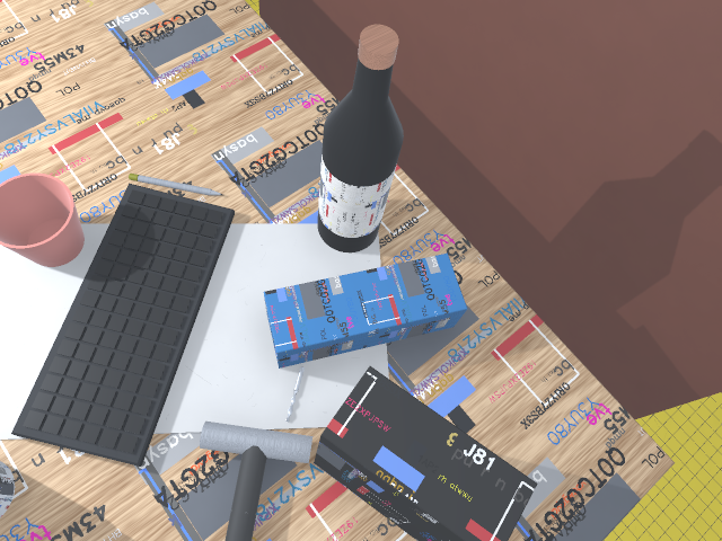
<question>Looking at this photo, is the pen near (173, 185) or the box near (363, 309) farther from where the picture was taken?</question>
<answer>the pen</answer>
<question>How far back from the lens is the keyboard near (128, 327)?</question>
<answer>624 mm</answer>
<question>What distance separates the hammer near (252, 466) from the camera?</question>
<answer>572 mm</answer>
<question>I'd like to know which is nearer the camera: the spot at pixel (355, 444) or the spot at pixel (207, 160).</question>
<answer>the spot at pixel (355, 444)</answer>
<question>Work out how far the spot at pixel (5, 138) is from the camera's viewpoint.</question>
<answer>723 mm</answer>
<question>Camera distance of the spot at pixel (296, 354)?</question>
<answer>605 mm</answer>
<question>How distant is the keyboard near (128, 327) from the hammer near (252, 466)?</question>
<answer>200 mm</answer>
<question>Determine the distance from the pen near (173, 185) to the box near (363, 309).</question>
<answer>292 mm</answer>
